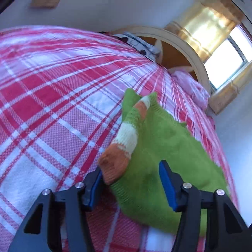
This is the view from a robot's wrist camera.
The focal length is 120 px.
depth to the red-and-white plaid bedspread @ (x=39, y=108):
11 cm
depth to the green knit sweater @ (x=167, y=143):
18 cm
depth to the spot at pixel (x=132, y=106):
19 cm
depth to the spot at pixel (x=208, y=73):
138 cm
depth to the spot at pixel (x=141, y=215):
9 cm
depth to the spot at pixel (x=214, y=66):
128 cm
